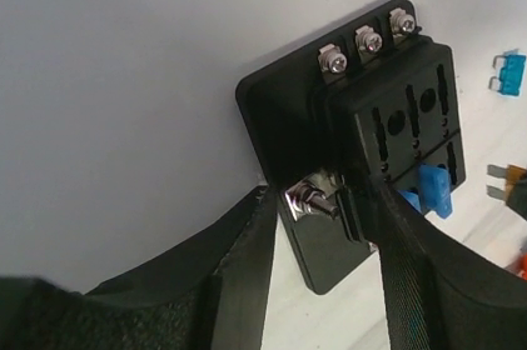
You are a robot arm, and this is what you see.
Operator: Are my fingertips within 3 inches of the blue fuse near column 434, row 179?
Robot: yes
